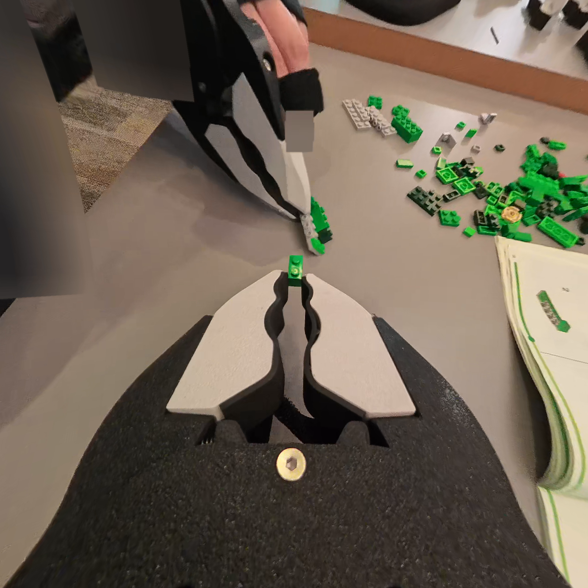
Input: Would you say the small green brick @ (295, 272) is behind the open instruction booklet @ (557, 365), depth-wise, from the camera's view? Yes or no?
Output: No
